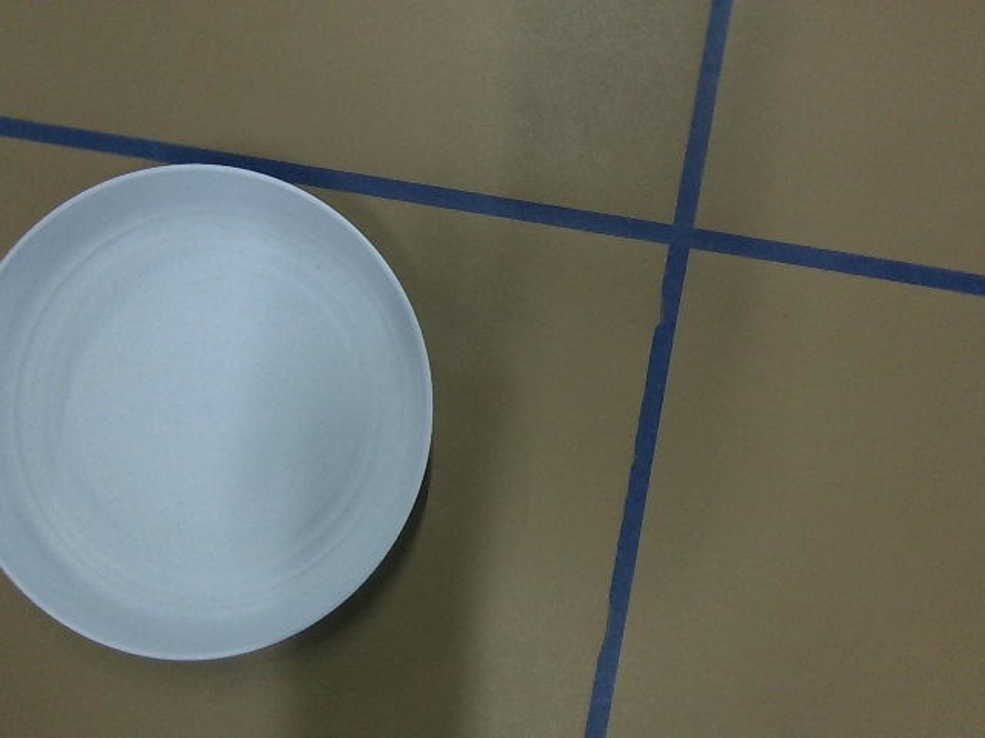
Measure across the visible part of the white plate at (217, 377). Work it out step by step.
Actual span ~ 22.6 cm
Opposite edges: (215, 166), (215, 657)
Span in pixels = 657 - 166 = 491 px
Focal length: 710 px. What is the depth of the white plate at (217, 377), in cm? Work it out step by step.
Distance = focal length * actual span / span in pixels = 710 * 22.6 / 491 = 32.7 cm
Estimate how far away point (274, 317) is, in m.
0.350
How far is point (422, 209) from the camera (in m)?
0.355
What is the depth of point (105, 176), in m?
0.362
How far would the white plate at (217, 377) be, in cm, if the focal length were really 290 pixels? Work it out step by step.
Distance = focal length * actual span / span in pixels = 290 * 22.6 / 491 = 13.3 cm
